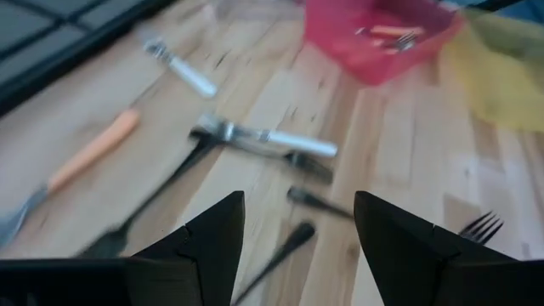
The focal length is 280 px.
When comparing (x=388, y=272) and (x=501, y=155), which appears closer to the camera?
(x=388, y=272)

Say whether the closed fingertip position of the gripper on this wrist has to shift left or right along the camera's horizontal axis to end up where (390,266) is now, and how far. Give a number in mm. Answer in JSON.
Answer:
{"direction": "right", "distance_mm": 23}

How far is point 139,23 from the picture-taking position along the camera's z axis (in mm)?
419

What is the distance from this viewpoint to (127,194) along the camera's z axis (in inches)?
10.25

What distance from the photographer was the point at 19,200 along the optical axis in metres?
0.240

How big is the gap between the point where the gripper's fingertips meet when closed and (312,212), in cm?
17.9

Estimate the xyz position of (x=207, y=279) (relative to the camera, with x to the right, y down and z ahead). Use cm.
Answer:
(-1.6, 2.9, 6.5)

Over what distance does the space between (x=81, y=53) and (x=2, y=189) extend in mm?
192

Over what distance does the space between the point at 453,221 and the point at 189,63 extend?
1.277 feet

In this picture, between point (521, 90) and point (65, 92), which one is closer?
point (65, 92)

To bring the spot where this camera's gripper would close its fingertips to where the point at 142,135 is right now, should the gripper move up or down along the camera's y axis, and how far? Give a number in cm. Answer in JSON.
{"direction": "up", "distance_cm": 4.1}

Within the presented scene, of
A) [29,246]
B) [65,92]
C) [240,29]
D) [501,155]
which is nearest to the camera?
[29,246]

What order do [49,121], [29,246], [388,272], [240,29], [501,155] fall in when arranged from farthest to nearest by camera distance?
1. [240,29]
2. [501,155]
3. [49,121]
4. [29,246]
5. [388,272]

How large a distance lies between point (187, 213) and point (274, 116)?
16.3 centimetres

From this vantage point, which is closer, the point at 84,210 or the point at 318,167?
the point at 84,210

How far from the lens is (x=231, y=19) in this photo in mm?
475

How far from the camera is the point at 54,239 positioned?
0.744 feet

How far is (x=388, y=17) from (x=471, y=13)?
0.149m

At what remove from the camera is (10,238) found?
0.724 feet

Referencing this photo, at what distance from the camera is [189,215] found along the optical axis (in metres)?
0.259

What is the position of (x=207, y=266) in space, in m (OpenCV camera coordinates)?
(-0.016, 0.026, 0.064)

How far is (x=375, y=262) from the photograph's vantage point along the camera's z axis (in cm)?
8.8

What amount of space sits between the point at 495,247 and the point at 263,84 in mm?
336

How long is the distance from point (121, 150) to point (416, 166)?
0.346 m

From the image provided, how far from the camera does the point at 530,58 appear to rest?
21.27 inches

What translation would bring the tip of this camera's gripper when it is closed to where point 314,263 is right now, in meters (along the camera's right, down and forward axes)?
(0.026, 0.080, 0.143)

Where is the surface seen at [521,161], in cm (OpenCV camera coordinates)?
(34.7, 0.9, 38.4)
